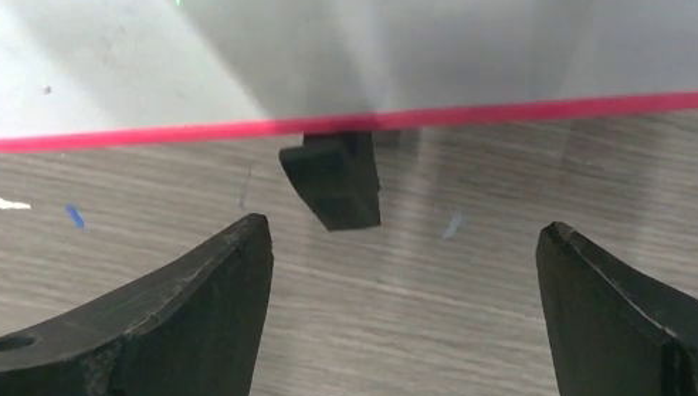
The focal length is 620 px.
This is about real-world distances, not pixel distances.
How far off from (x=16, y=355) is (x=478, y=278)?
12.2 cm

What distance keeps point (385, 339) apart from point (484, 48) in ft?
0.353

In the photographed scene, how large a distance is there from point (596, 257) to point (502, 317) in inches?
2.69

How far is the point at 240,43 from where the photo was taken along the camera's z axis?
11.5 centimetres

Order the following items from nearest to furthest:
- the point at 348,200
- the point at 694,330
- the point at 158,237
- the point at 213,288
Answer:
the point at 694,330
the point at 213,288
the point at 348,200
the point at 158,237

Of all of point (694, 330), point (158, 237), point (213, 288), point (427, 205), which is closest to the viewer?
point (694, 330)

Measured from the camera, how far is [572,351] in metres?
0.116

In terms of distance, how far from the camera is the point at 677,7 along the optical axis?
95 mm

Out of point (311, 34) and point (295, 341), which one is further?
point (295, 341)

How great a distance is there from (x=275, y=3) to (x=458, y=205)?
3.08 inches

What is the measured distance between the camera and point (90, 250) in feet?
0.650

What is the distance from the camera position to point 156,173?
0.180 meters

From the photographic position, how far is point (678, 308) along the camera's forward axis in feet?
0.284

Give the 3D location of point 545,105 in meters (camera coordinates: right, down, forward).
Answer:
(0.038, -0.018, 0.115)

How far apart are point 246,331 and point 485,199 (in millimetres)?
69

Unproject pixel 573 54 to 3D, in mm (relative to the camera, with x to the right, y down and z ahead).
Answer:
(40, -26, 105)

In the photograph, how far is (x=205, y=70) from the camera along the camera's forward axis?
121 millimetres

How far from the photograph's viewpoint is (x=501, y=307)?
174mm

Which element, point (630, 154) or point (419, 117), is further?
point (630, 154)

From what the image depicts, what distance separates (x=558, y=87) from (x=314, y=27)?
0.153ft

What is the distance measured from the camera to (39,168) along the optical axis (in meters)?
0.188

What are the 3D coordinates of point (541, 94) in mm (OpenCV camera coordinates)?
(37, -20, 113)

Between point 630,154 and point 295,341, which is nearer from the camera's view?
point 630,154
